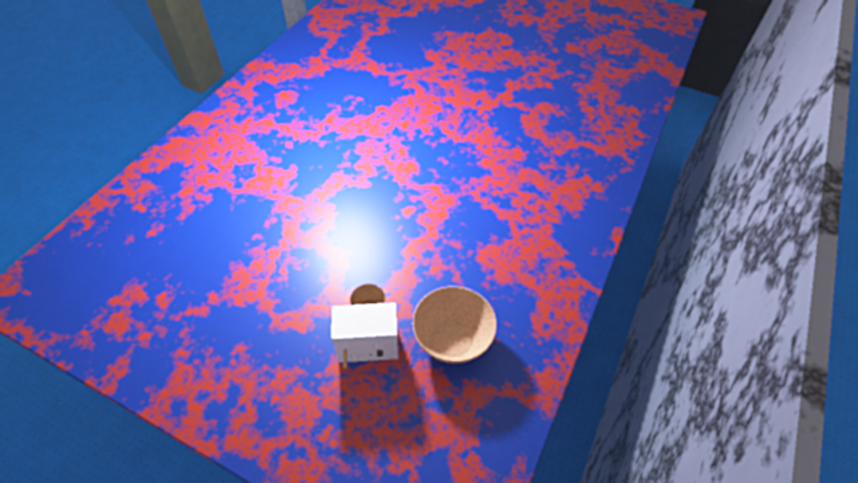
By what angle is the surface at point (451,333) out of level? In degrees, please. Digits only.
0
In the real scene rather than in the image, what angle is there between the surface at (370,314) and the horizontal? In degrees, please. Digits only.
0
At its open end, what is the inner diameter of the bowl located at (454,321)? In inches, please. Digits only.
6
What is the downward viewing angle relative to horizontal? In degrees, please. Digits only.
53
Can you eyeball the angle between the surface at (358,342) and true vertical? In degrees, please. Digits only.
2
